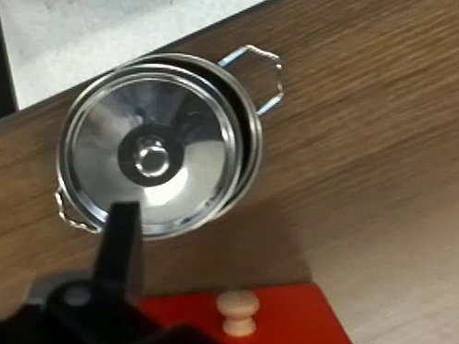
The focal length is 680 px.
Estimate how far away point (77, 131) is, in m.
0.343
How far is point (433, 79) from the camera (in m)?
0.389
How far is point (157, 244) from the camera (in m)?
0.406
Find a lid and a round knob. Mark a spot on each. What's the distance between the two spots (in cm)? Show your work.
Lid: pixel (150, 142), depth ≈ 34.6 cm
Round knob: pixel (236, 304), depth ≈ 36.1 cm
Offset in the image plane ≈ 9.7 cm
Depth offset = 36.1 - 34.6 = 1.5 cm
Total distance = √(offset in the image plane² + depth offset²) = √(9.7² + 1.5²) = 9.8 cm
